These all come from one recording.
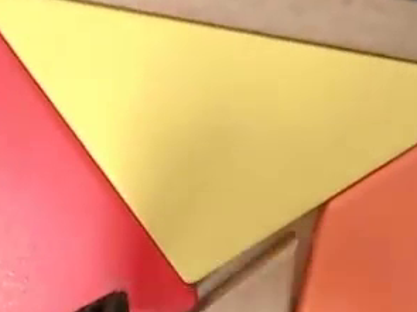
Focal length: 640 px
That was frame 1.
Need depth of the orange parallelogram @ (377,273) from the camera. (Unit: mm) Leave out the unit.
126

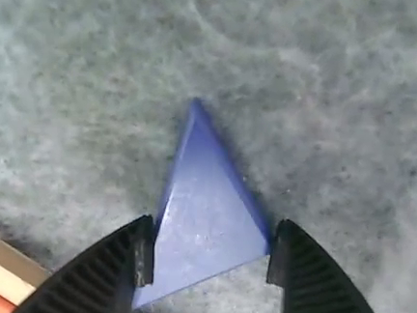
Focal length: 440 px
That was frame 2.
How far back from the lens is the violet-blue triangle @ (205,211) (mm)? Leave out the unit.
115

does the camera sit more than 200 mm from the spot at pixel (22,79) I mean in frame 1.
No.

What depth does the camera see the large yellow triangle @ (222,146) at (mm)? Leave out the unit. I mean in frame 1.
122

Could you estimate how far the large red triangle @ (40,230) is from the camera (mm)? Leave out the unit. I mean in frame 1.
126

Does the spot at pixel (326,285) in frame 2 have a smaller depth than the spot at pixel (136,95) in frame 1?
Yes.

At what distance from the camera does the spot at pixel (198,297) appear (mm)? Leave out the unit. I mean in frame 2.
139

